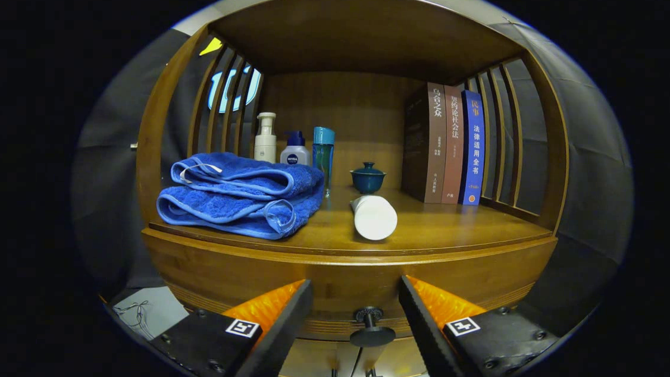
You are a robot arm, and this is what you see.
Input: How far off is the point at (218, 187) from whoever took this picture?
Options: 9.3 centimetres | 16.5 centimetres | 29.4 centimetres | 52.4 centimetres
Output: 16.5 centimetres
Input: How far off is the point at (299, 236) from whoever took this picture?
Options: 10.9 centimetres | 16.5 centimetres | 25.2 centimetres
Output: 16.5 centimetres
Input: How far off is the point at (336, 76) from whoever took this picture?
Options: 44.2 centimetres | 11.0 centimetres | 5.5 centimetres | 22.1 centimetres
Output: 44.2 centimetres
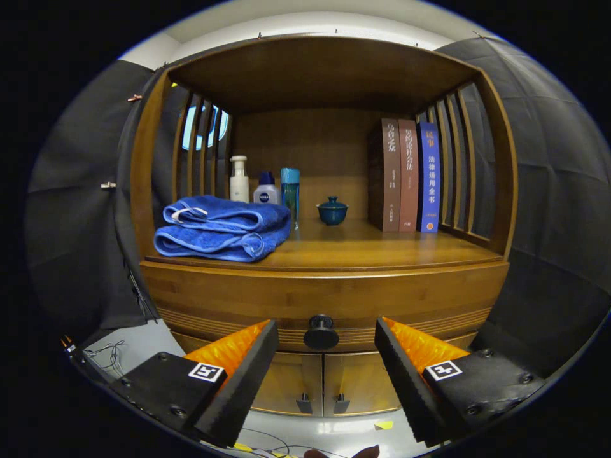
Input: How far off is the point at (331, 123) from whoever took this picture?
Options: 33.8 centimetres | 15.3 centimetres | 22.7 centimetres | 50.2 centimetres
Output: 50.2 centimetres
Input: How far off is the point at (352, 100) from whoever took this picture?
Options: 12.5 centimetres | 23.2 centimetres | 42.7 centimetres
Output: 42.7 centimetres
Input: How far off is the point at (325, 237) from whoever took this picture?
Options: 35.7 centimetres | 54.4 centimetres
Output: 35.7 centimetres
